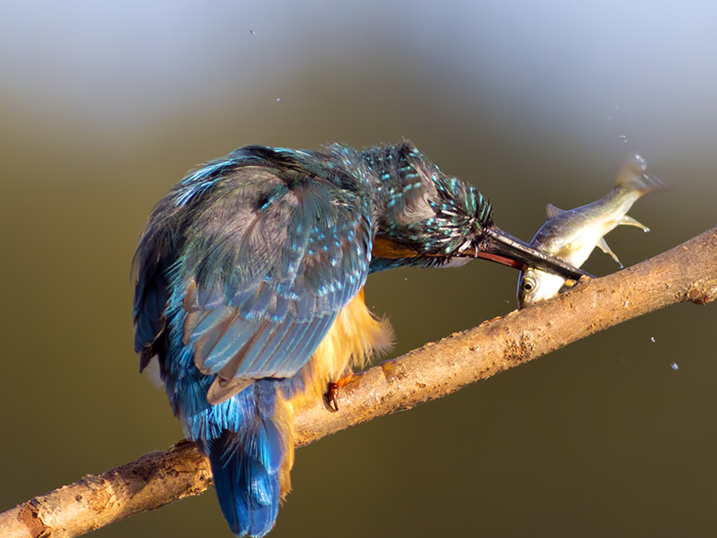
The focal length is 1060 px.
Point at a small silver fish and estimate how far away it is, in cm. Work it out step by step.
Position in the image: (585, 230)
Edges: (517, 297), (646, 169)
Span in the image = √((646 - 517)² + (297 - 169)²) = 182 px
Real span ≈ 6.0 cm
Depth = focal length · real span / span in the image = 1060 · 6.0 / 182 = 34.9 cm
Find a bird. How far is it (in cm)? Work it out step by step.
Position in the image: (290, 292)
Edges: (176, 414), (419, 152)
Span in the image = √((419 - 176)² + (414 - 152)²) = 357 px
Real span ≈ 10.3 cm
Depth = focal length · real span / span in the image = 1060 · 10.3 / 357 = 30.6 cm
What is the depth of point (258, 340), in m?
0.293
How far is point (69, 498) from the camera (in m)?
0.281
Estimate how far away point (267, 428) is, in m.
0.291
